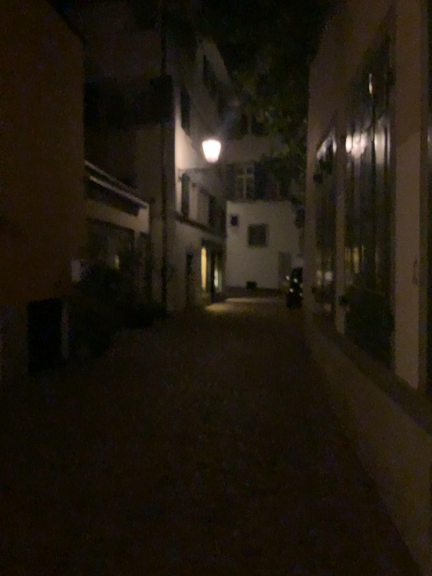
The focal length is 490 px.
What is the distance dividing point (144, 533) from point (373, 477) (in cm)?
157

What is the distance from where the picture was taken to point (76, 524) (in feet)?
9.50

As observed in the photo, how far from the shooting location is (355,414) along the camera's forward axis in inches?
159

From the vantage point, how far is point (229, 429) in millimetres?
4469

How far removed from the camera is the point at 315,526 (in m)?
2.82

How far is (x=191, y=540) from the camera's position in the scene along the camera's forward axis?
2709mm

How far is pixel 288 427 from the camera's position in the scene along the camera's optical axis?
14.8 feet

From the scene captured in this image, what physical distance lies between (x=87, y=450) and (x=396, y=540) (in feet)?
7.92

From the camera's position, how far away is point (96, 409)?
16.3 ft

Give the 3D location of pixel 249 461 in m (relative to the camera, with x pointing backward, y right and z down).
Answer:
(-3.77, 0.27, 1.39)

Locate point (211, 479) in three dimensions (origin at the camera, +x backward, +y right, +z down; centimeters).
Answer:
(-346, -3, 140)

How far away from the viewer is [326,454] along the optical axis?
3838mm

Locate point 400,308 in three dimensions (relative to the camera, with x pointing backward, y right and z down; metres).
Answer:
(-2.83, 1.08, 0.15)

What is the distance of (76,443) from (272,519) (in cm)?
193

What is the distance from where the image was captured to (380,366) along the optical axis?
10.4ft
